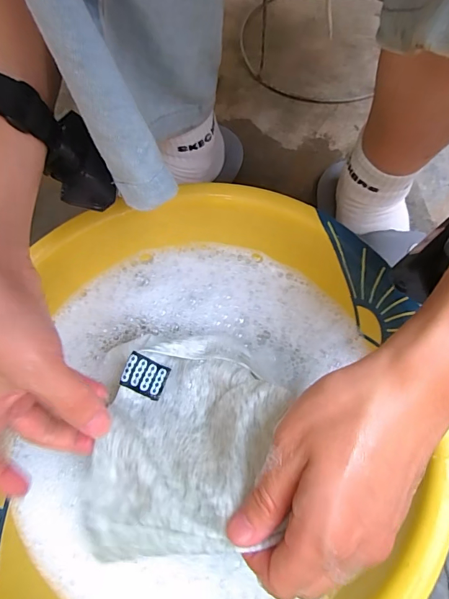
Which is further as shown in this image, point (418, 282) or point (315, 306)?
point (315, 306)

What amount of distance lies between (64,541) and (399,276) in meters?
0.31

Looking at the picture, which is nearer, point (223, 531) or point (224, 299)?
point (223, 531)

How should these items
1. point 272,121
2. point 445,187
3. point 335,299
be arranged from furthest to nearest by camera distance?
point 272,121 > point 445,187 > point 335,299

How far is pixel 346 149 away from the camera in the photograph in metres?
0.55

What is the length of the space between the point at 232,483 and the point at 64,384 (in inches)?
4.28

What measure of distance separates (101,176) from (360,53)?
55.5 cm

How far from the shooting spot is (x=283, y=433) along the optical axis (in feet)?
0.63

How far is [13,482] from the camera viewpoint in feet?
0.84

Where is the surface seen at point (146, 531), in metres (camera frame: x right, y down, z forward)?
(-0.045, 0.135, 0.228)

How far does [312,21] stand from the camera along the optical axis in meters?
0.66

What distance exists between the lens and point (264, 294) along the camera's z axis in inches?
14.94

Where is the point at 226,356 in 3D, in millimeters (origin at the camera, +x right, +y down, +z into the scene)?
(2, 43, 296)

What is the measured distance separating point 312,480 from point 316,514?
0.042ft

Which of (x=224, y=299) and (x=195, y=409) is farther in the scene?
(x=224, y=299)

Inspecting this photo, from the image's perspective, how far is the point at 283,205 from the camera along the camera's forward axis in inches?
13.50

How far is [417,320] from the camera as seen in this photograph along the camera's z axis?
0.610ft

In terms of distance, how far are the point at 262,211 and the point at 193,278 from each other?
0.09 m

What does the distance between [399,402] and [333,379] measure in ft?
0.10

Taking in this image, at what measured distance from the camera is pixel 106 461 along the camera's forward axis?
26.4cm

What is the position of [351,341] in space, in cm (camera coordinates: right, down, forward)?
(11.5, 3.9, 35.5)

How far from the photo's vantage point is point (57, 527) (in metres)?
0.30

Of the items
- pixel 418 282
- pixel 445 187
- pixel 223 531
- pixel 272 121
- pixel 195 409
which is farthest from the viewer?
pixel 272 121
